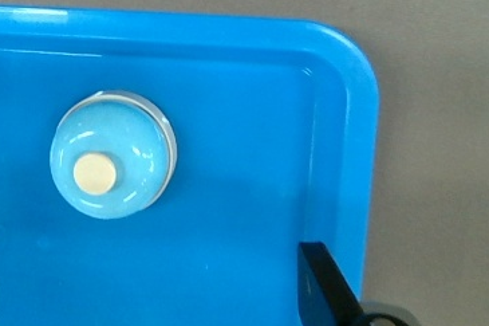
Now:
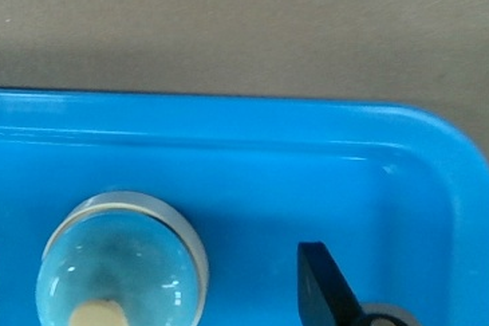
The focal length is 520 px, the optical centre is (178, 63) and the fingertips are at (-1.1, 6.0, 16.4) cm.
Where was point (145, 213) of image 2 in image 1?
[132, 103]
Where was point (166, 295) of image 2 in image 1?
[144, 163]
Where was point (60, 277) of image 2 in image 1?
[69, 140]
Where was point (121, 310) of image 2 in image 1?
[110, 163]
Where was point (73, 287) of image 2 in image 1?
[78, 147]
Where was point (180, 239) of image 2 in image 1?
[156, 123]
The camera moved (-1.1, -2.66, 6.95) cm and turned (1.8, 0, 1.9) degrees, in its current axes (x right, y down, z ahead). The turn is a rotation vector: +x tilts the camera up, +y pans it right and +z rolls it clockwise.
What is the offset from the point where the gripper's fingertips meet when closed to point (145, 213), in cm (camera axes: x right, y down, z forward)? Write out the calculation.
Match in image 1: (132, 103)
Lens distortion: small
Without the rotation = (132, 103) rotated by (-1.8, 0, -1.9) degrees = (133, 121)
Parallax in y = 121 - 213 = -92 px
Pixels from centre = 121 - 63 = 58 px
Depth = (focal length × move down - pixels from centre × move ahead) / parallax = (520 × (-2.66) - 58 × 6.95) / (-92) = (-1383.2 - 403.1) / (-92) = -1786.3 / (-92) = 19.4 cm
Right of the camera = (x - centre x) × depth / focal length = (145 - 178) × 19.4 / 520 = -1.2 cm
Down from the camera = (y - centre y) × depth / focal length = (213 - 63) × 19.4 / 520 = 5.6 cm
Offset = (right, down, depth) - fingertips = (-1.2, 5.6, 19.4) - (-1.1, 6.0, 16.4) = (-0.1, -0.4, 3.0) cm
Would closing now pinch that exact spot? no
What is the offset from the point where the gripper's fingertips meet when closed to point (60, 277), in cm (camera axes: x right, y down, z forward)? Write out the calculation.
Match in image 1: (69, 140)
Lens distortion: small
Without the rotation = (69, 140) rotated by (-1.8, 0, -1.9) degrees = (71, 160)
Parallax in y = 160 - 277 = -117 px
Pixels from centre = 160 - 63 = 97 px
Depth = (focal length × move down - pixels from centre × move ahead) / parallax = (520 × (-2.66) - 97 × 6.95) / (-117) = (-1383.2 - 674.15) / (-117) = -2057.35 / (-117) = 17.6 cm
Right of the camera = (x - centre x) × depth / focal length = (60 - 178) × 17.6 / 520 = -4.0 cm
Down from the camera = (y - centre y) × depth / focal length = (277 - 63) × 17.6 / 520 = 7.2 cm
Offset = (right, down, depth) - fingertips = (-4.0, 7.2, 17.6) - (-1.1, 6.0, 16.4) = (-2.9, 1.2, 1.2) cm
Would closing now pinch that exact spot? maybe
